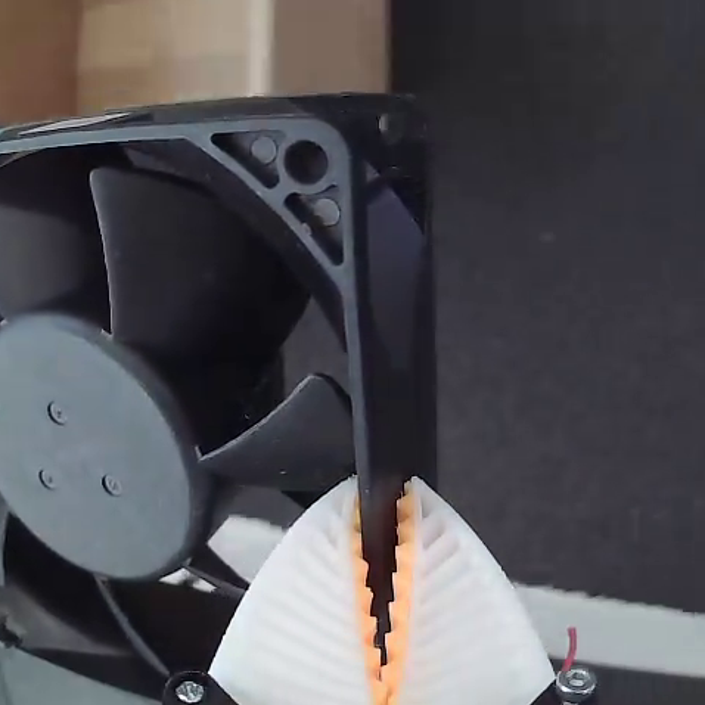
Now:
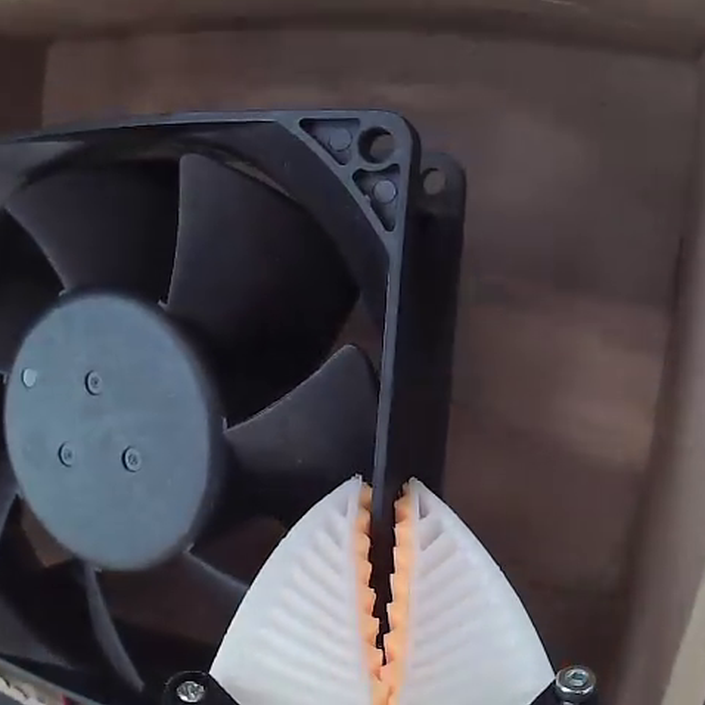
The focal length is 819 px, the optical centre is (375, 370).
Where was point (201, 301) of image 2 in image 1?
moved
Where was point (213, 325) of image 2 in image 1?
moved
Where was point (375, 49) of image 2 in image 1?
out of view
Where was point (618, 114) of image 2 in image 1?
out of view
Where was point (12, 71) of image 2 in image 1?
out of view
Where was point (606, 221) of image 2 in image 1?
out of view
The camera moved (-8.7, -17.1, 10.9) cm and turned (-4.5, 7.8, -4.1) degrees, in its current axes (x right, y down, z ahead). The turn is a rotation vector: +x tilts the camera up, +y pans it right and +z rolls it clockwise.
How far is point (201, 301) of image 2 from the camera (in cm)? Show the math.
In image 1: it moved, so can't triangulate
Depth by eye ≈ 13.3 cm
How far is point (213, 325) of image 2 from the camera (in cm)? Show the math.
In image 1: it moved, so can't triangulate
Depth by eye ≈ 13.4 cm
